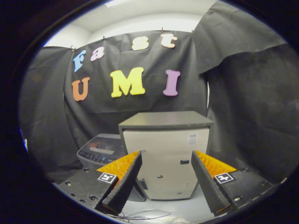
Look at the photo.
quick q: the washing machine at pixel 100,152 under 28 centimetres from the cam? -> nope
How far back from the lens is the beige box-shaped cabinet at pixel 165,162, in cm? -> approximately 37.4 centimetres
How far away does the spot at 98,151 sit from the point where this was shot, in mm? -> approximately 626 millimetres
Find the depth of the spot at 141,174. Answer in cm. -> approximately 41.1 centimetres
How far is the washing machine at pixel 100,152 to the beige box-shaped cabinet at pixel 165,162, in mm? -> approximately 519 millimetres
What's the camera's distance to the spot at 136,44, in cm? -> approximately 86.1 centimetres
